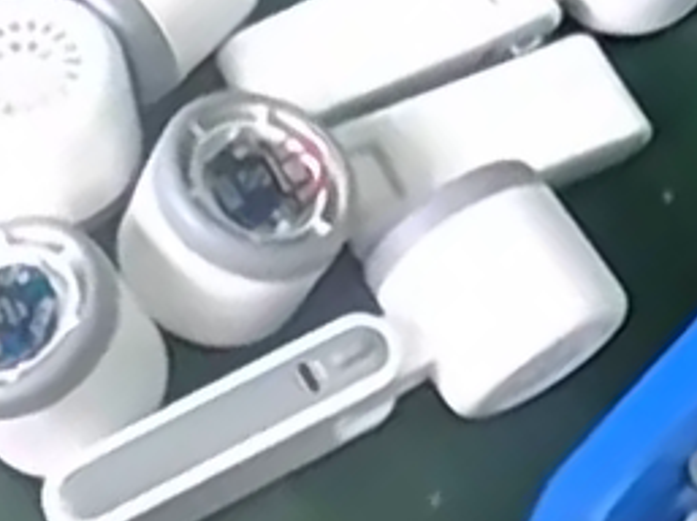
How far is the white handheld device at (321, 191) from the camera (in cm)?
45.4
